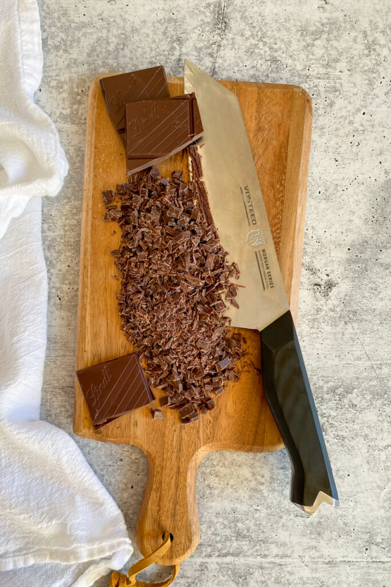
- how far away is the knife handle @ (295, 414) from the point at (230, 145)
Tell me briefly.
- Somewhere around 195 mm.
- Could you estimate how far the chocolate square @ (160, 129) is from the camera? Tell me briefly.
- Approximately 333 mm.
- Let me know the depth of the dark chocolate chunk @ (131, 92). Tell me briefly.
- Close to 342 mm.
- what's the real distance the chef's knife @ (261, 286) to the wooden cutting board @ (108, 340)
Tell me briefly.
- 120 mm
